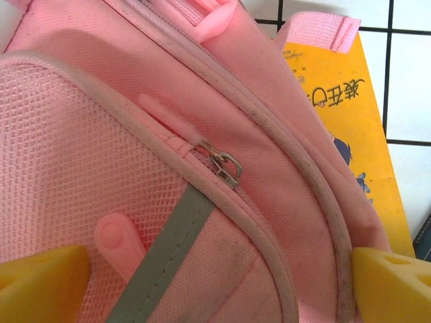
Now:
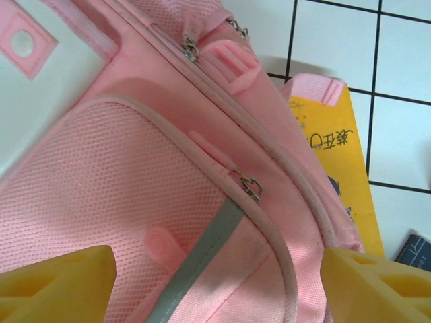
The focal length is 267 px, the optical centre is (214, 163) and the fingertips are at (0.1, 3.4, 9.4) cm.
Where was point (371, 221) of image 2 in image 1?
[390, 187]
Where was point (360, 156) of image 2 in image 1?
[375, 110]
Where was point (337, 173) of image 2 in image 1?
[346, 133]
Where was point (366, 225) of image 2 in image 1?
[384, 192]
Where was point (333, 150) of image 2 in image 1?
[341, 106]
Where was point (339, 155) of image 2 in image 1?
[348, 112]
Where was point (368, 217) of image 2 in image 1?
[386, 183]
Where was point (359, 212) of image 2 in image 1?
[376, 177]
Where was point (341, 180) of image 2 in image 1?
[351, 142]
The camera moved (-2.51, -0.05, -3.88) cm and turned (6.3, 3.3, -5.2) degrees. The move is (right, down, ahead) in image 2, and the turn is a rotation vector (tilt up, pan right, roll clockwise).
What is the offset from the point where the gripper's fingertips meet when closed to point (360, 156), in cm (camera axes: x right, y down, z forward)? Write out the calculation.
Match in image 1: (375, 110)
Lens distortion: small
With the camera's turn undone = (375, 110) rotated by (-6.3, -3.3, 5.2) degrees = (356, 155)
Parallax in x = 356 - 360 = -4 px, too small to triangulate
Estimated depth ~ 27.6 cm
Right of the camera ~ 15.3 cm
Down from the camera ~ -0.7 cm
From the fingertips = (right, down, depth) - fingertips = (15.3, -0.7, 27.6) - (0.1, 3.4, 9.4) = (15.2, -4.1, 18.2) cm
Between the fingers? no
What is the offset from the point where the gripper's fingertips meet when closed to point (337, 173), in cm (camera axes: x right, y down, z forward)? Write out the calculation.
Match in image 1: (346, 133)
Lens distortion: small
With the camera's turn undone = (346, 133) rotated by (-6.3, -3.3, 5.2) degrees = (328, 174)
Parallax in x = 328 - 337 = -9 px, too small to triangulate
Estimated depth ~ 27.0 cm
Right of the camera = (x - centre x) * depth / focal length = (337 - 214) * 27.0 / 267 = 12.4 cm
Down from the camera = (y - centre y) * depth / focal length = (173 - 163) * 27.0 / 267 = 1.0 cm
From the fingertips = (right, down, depth) - fingertips = (12.4, 1.0, 27.0) - (0.1, 3.4, 9.4) = (12.3, -2.4, 17.6) cm
Between the fingers? no
